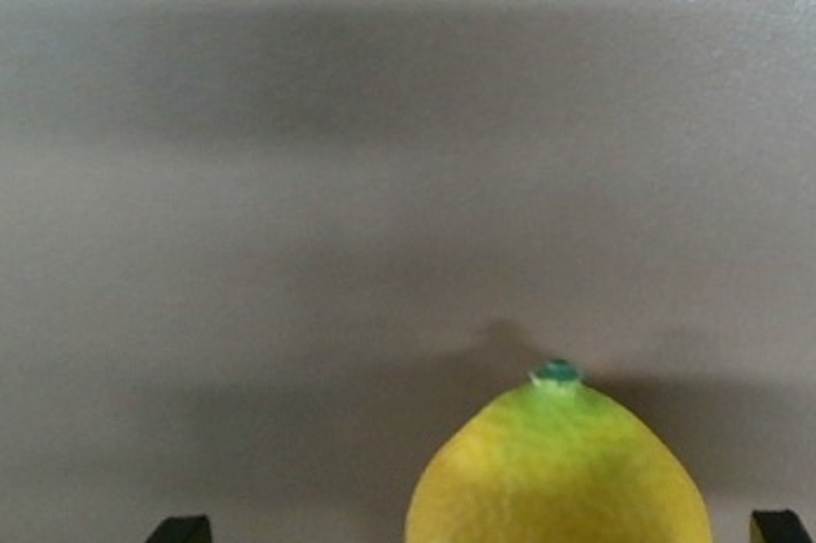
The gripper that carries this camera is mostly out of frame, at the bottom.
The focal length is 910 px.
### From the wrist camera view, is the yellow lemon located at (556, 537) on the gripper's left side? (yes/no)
no

